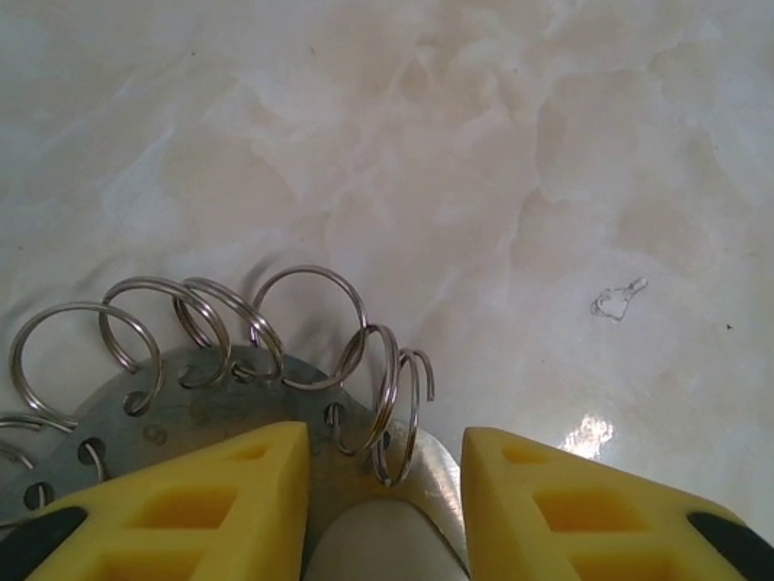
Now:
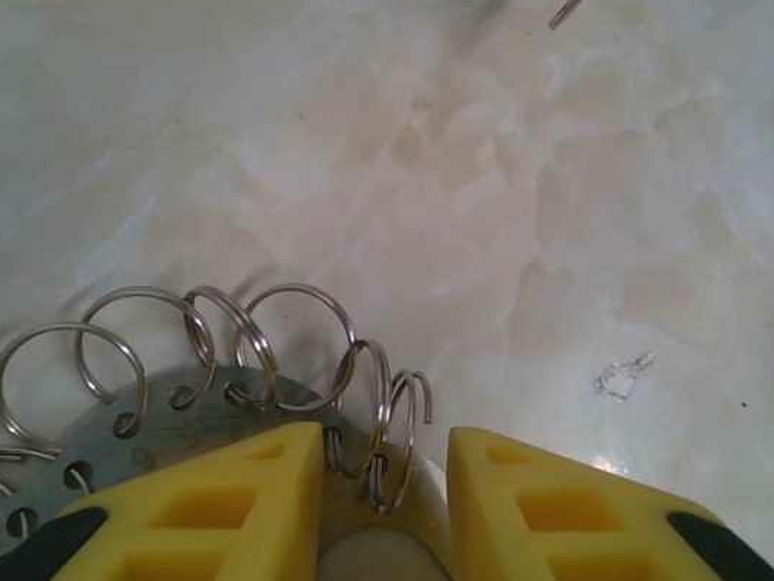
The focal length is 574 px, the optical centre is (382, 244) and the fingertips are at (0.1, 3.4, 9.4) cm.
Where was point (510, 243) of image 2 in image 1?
[512, 174]
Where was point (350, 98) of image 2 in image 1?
[359, 34]
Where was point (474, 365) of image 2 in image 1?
[479, 287]
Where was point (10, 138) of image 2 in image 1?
[32, 69]
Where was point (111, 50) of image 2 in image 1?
out of view
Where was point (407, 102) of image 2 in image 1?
[413, 39]
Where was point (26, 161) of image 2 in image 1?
[49, 91]
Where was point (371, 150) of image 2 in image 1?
[379, 84]
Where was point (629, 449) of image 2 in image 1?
[622, 367]
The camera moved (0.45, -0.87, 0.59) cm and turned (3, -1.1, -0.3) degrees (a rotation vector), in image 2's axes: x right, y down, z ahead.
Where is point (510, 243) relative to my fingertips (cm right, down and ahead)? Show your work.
Same point in image 1: (512, 174)
Lens distortion: small
Without the rotation = (512, 174) rotated by (-3, 1.1, 0.3) degrees = (523, 205)
Parallax in y = 205 − 243 = -38 px
Pixels from centre = 205 − 244 = -39 px
Depth = (focal length × move down − pixels from centre × move ahead) ÷ parallax = (574 × (-0.87) − (-39) × 0.59) ÷ (-38) = (-499.38 − (-23.01)) ÷ (-38) = -476.37 ÷ (-38) = 12.5 cm
Right of the camera = (x − centre x) × depth ÷ focal length = (510 − 382) × 12.5 ÷ 574 = 2.8 cm
Down from the camera = (y − centre y) × depth ÷ focal length = (243 − 244) × 12.5 ÷ 574 = 0.0 cm
From the fingertips = (right, down, depth) − fingertips = (2.8, 0.0, 12.5) − (0.1, 3.4, 9.4) = (2.7, -3.4, 3.1) cm
Between the fingers? no
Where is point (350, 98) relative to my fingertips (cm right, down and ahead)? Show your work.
Same point in image 1: (359, 34)
Lens distortion: small
Without the rotation = (359, 34) rotated by (-3, 1.1, 0.3) degrees = (371, 67)
Parallax in y = 67 − 98 = -31 px
Pixels from centre = 67 − 244 = -177 px
Depth = (focal length × move down − pixels from centre × move ahead) ÷ parallax = (574 × (-0.87) − (-177) × 0.59) ÷ (-31) = (-499.38 − (-104.43)) ÷ (-31) = -394.95 ÷ (-31) = 12.7 cm
Right of the camera = (x − centre x) × depth ÷ focal length = (350 − 382) × 12.7 ÷ 574 = -0.7 cm
Down from the camera = (y − centre y) × depth ÷ focal length = (98 − 244) × 12.7 ÷ 574 = -3.2 cm
From the fingertips = (right, down, depth) − fingertips = (-0.7, -3.2, 12.7) − (0.1, 3.4, 9.4) = (-0.8, -6.6, 3.3) cm
Between the fingers? no
